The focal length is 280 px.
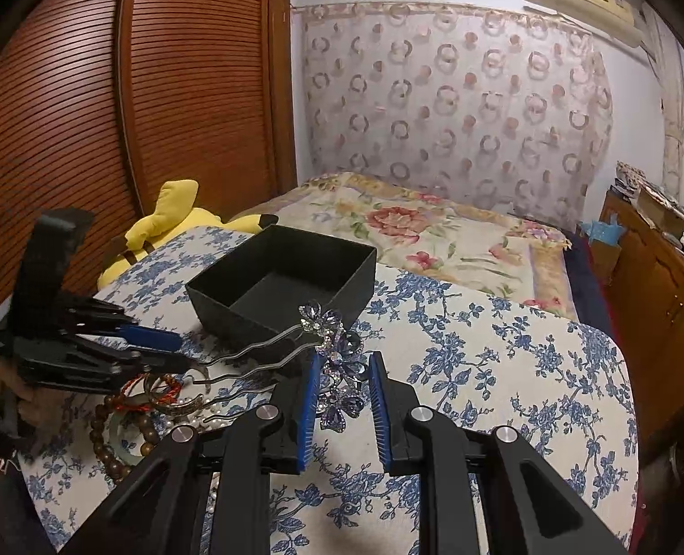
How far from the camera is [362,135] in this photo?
1945 millimetres

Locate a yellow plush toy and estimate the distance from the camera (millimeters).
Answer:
(174, 221), 617 millimeters

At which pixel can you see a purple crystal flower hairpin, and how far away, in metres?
[332,343], 0.126 metres

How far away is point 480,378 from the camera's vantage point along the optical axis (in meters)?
0.200

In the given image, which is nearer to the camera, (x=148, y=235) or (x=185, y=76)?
(x=148, y=235)

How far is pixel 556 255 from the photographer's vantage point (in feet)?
2.889

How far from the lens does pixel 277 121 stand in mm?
1225

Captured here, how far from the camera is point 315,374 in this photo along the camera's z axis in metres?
0.102

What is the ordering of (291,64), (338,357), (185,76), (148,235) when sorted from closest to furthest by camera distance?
(338,357) → (148,235) → (185,76) → (291,64)

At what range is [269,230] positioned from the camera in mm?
305

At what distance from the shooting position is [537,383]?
0.611 feet

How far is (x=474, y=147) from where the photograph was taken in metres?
1.637

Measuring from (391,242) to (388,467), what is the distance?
913mm

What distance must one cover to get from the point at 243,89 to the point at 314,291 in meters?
1.139

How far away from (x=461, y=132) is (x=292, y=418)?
2049 mm

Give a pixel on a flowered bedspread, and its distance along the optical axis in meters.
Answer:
(435, 239), 0.981 meters

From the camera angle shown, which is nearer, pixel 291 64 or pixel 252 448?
pixel 252 448

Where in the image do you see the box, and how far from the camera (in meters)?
(237,316), 0.191 meters

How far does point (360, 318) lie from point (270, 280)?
0.117 m

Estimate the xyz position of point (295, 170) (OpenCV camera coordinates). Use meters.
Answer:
(-0.397, -0.922, 2.249)

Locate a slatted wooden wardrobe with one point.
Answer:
[119,122]

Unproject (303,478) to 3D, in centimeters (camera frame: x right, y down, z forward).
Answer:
(-2.5, 12.9, 14.4)
